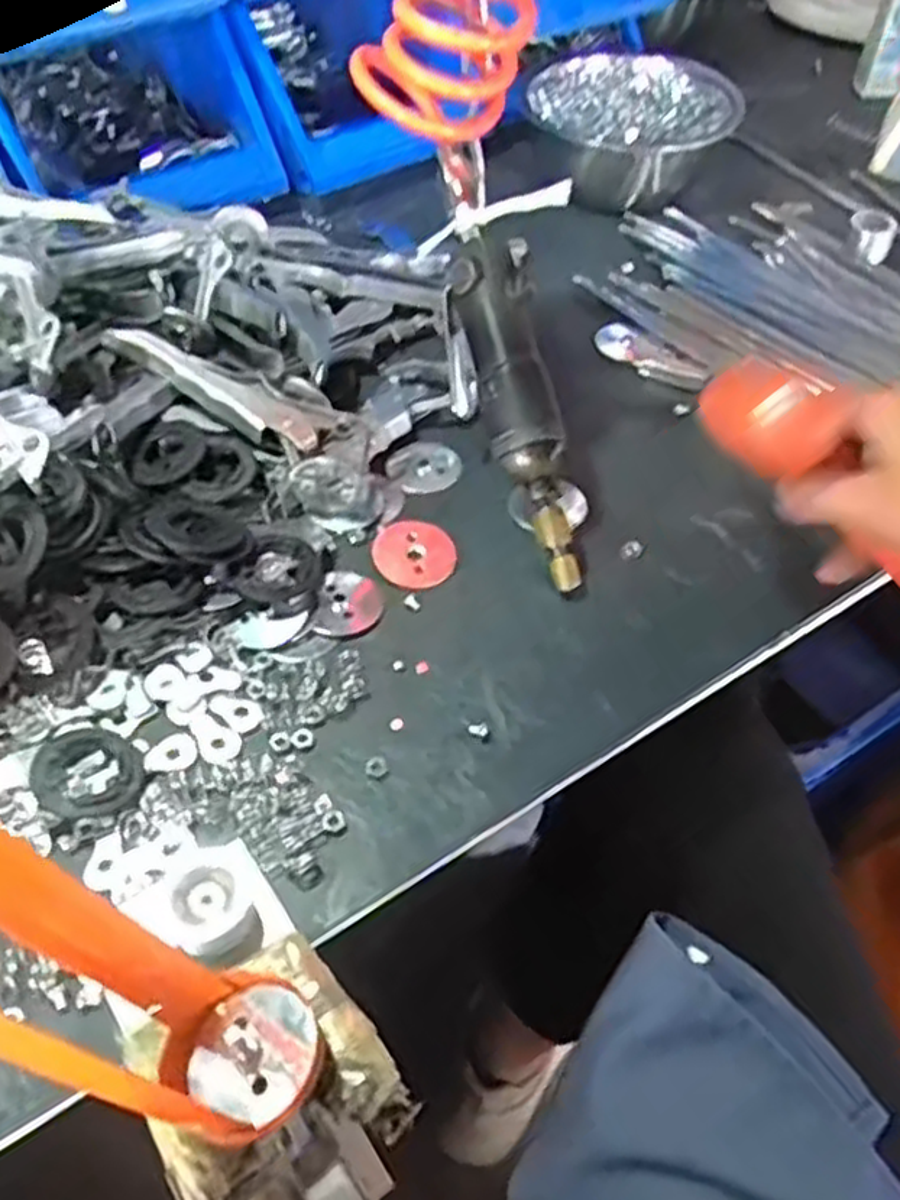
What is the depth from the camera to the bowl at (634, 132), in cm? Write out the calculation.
Opposite edges: (527, 114), (745, 114)
Real size across the line of sight ≈ 19.1 cm
Size in pixels = 745 - 527 = 218 px
Focal length ≈ 940 px
Depth = focal length * real size / size in pixels = 940 * 19.1 / 218 = 82.4 cm
